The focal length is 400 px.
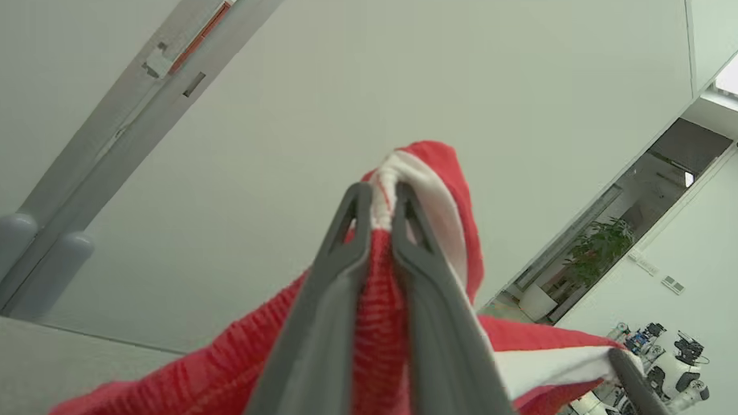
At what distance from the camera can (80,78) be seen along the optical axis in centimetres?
38.7

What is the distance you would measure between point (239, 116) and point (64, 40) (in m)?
0.191

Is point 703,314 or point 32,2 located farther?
point 703,314

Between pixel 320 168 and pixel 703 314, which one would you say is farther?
pixel 703 314

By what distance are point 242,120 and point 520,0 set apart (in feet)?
1.472

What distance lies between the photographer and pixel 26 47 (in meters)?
0.350

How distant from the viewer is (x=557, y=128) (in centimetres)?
79.7

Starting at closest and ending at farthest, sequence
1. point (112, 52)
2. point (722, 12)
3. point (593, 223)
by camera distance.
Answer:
point (112, 52) < point (722, 12) < point (593, 223)

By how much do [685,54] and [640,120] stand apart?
16.6cm

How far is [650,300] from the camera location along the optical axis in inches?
129.60

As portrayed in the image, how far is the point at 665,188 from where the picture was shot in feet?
13.762

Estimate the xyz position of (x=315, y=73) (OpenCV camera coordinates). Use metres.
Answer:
(-0.069, -0.175, 0.500)

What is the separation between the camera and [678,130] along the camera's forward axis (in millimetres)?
3877

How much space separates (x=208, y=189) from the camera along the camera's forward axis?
52.8cm

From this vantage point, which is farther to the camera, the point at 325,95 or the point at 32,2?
the point at 325,95

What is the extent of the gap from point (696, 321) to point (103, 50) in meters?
3.999

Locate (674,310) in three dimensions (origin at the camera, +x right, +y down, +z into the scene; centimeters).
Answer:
(244.3, 82.4, 316.6)

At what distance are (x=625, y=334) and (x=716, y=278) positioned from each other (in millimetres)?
815

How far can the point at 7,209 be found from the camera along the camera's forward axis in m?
0.427

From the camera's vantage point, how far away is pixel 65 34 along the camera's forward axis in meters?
0.359

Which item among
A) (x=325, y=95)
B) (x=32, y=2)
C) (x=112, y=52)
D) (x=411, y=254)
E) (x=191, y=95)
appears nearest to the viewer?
(x=411, y=254)

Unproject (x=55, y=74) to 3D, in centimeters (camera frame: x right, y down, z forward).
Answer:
(-31.5, -13.3, 37.4)

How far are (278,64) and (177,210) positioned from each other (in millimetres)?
239
